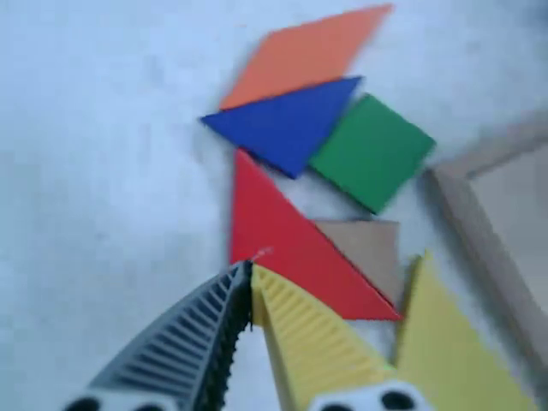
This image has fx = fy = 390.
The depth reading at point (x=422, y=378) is 15 centimetres.
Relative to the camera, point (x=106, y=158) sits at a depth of 17 centimetres.
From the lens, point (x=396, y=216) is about 15 centimetres away.
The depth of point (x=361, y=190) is 15 centimetres.
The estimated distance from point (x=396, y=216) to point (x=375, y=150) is 3 centimetres.
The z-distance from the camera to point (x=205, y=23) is 16 centimetres.
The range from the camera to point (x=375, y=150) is 15 centimetres.
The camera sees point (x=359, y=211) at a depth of 15 centimetres.
